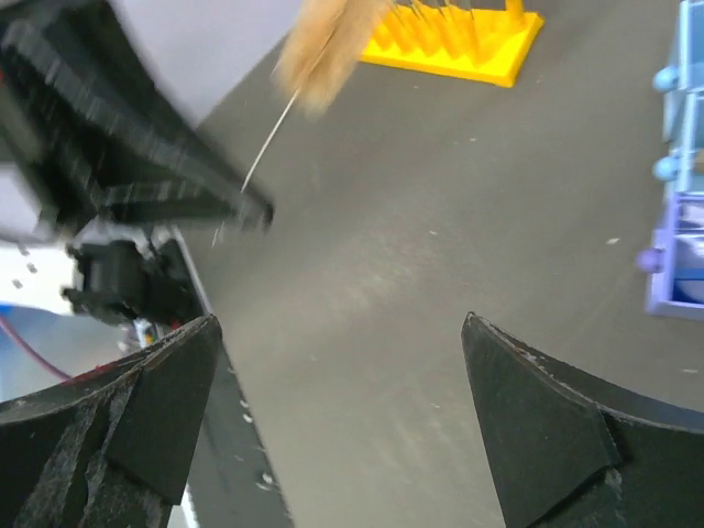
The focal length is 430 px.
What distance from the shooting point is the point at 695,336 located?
32.1 cm

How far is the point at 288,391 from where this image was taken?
0.474 metres

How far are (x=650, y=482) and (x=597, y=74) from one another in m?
0.450

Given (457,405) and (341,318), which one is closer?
(457,405)

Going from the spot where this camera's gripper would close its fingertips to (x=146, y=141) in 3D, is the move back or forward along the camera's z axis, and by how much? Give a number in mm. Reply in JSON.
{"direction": "forward", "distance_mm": 37}

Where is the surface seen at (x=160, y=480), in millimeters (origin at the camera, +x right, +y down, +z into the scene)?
(-45, 50, 101)

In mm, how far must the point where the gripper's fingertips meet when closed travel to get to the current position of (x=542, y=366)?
70

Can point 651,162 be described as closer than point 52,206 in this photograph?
No

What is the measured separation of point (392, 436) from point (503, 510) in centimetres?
31.2

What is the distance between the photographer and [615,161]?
378 millimetres

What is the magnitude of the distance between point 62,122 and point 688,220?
374 mm

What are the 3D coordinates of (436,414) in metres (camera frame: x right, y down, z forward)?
(0.077, 0.134, 0.395)

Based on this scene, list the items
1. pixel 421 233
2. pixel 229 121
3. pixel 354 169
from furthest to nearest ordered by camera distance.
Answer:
pixel 229 121 → pixel 354 169 → pixel 421 233

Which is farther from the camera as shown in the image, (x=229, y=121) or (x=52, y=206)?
(x=229, y=121)

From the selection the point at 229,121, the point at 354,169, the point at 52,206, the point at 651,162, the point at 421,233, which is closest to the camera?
the point at 52,206

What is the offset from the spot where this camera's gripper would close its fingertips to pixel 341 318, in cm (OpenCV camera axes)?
(-0.7, 3.5, 31.8)

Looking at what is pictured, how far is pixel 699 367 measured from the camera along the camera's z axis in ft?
1.035

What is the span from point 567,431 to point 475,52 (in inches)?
17.87

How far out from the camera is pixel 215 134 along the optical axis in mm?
650

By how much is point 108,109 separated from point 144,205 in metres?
0.053

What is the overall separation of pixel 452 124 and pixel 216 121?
37.6 cm

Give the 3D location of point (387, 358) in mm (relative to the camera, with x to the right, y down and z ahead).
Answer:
(36, 90, 431)

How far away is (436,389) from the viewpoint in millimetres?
400

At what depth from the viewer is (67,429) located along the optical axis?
67mm

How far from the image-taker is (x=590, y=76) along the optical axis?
40.8cm

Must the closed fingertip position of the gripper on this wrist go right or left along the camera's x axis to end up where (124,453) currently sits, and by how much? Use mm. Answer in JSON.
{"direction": "left", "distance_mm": 41}

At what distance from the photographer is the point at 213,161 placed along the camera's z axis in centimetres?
20.6
